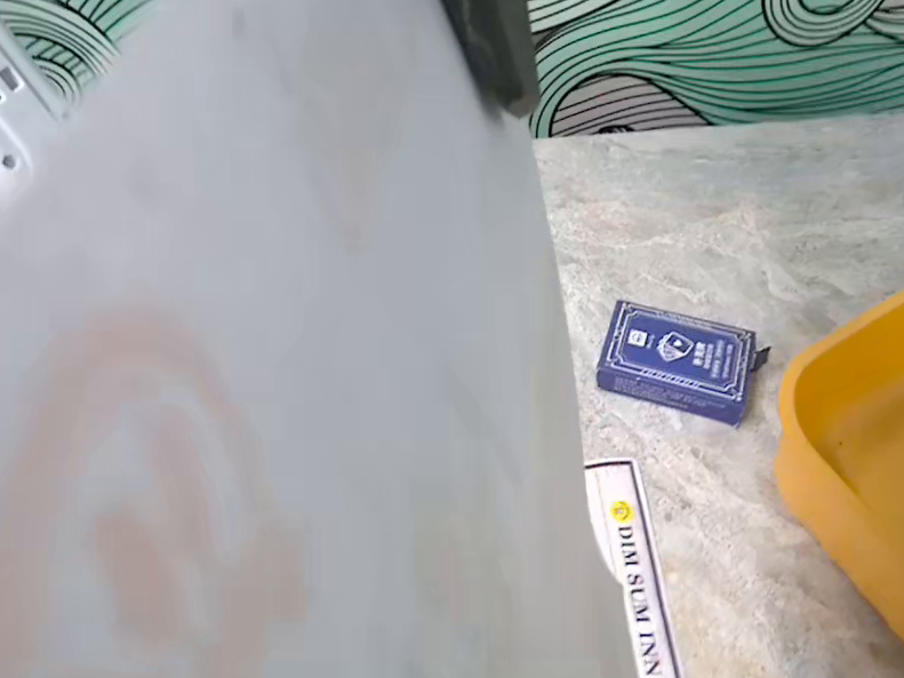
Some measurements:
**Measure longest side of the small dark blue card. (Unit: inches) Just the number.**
4

